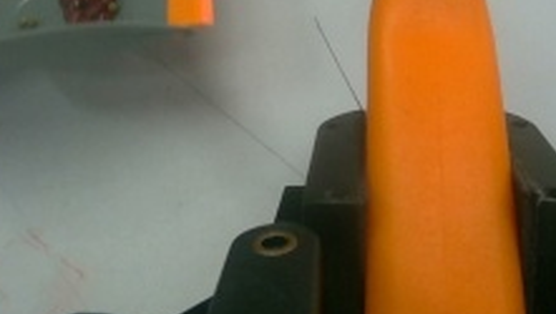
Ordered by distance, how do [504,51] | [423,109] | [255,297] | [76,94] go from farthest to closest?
1. [76,94]
2. [504,51]
3. [423,109]
4. [255,297]

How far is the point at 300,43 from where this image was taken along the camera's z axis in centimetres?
27.0

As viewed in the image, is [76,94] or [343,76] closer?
[343,76]

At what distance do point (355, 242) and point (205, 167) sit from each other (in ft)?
0.563

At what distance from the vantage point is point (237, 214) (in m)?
0.225

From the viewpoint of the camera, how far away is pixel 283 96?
0.254m

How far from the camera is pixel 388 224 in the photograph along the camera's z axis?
80 mm

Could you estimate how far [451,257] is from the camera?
0.246 feet

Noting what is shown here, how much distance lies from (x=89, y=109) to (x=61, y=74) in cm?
3.7

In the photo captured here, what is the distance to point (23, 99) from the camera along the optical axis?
30.6 cm

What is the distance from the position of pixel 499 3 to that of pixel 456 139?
19.5 cm

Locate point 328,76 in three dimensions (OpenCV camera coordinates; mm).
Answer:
(24, -37, 253)

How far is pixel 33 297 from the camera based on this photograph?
23.2cm

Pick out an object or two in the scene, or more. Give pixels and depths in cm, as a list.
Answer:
- orange handle (441, 239): 7.6 cm

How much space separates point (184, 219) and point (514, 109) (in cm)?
14.2

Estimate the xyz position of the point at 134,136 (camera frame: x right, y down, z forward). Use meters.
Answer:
(-0.064, -0.010, 0.267)

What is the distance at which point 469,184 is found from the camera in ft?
0.260
